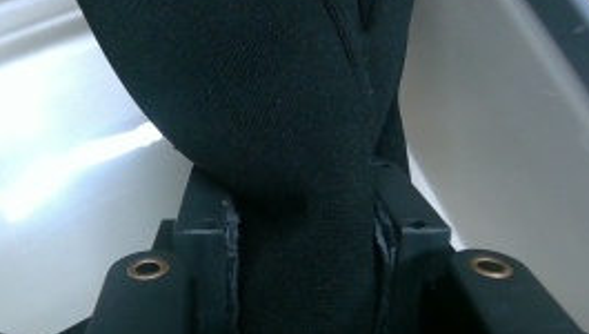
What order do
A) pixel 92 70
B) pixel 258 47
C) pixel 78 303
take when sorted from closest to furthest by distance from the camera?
pixel 258 47
pixel 78 303
pixel 92 70

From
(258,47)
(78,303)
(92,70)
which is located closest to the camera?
(258,47)

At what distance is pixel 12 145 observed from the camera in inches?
7.16

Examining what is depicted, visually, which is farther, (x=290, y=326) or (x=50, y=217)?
(x=50, y=217)

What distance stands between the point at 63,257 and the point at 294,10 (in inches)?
5.40

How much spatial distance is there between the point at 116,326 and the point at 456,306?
0.049 meters

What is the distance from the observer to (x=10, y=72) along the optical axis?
19.0cm

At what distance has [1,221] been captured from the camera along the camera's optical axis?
17.4cm

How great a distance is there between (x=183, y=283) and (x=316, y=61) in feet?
0.152

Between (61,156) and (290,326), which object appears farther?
(61,156)

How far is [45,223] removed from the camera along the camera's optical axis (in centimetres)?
17.7

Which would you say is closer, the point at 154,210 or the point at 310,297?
the point at 310,297

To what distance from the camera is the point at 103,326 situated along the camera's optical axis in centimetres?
6.0

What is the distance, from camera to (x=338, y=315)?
0.284 feet

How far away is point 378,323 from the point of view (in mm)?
89

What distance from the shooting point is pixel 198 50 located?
0.084 m

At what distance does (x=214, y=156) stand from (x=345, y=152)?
24 mm

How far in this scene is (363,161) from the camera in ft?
0.305

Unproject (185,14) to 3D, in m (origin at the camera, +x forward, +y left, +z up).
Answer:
(0.083, 0.019, 0.026)

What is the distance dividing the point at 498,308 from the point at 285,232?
0.125 feet

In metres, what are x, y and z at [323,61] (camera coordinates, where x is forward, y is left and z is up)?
(0.090, -0.005, 0.019)

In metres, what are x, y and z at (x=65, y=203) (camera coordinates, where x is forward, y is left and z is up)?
(0.181, 0.089, -0.014)

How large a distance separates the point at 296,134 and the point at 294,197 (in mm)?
11
